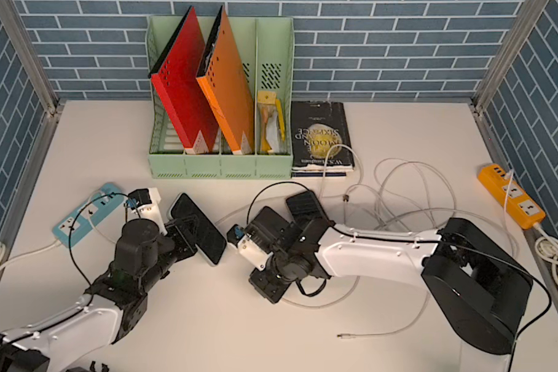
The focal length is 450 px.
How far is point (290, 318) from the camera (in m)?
0.89
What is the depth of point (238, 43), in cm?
108.7
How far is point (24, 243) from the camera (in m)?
0.97
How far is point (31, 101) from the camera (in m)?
1.19
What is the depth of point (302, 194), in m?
1.03
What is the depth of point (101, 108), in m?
1.23
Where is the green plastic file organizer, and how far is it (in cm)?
(264, 47), 109.0 cm
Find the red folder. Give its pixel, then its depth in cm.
(174, 74), 88.5 cm
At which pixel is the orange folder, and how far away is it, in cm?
(221, 77), 96.1 cm
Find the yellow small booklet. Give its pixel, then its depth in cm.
(272, 117), 114.1 cm
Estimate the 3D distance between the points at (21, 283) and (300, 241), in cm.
60.1
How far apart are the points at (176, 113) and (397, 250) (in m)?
0.53
